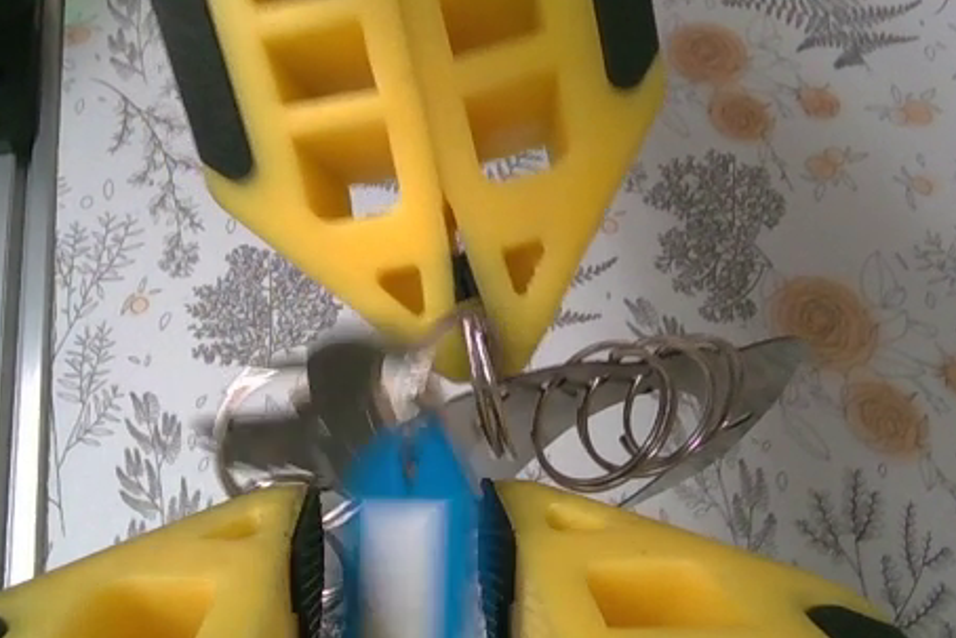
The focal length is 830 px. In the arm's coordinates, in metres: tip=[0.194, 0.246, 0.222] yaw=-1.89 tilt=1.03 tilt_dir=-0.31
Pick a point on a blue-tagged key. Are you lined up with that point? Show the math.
Blue-tagged key: at (411, 592)
Spot straight below the gripper: (401, 521)
Gap right in the image ≈ 0.001 m
Gap up in the image ≈ -0.008 m
Image right, in the arm's axes = (cos(yaw), sin(yaw)) = (cos(-1.89), sin(-1.89)) = (-0.314, -0.949)
Image up, in the arm's axes = (-sin(yaw), cos(yaw)) = (0.949, -0.314)
Move = gap right * image right + gap up * image up = 0.001 * (-0.314, -0.949) + (-0.008) * (0.949, -0.314) = (-0.008, 0.002) m
Goal = tip + move = (0.194, 0.246) + (-0.008, 0.002) = (0.186, 0.248) m
Length of the move = sqrt((-0.008)^2 + 0.002^2) = 0.008 m
Lined up (within 0.02 m)? 0.008 < 0.02, so yes
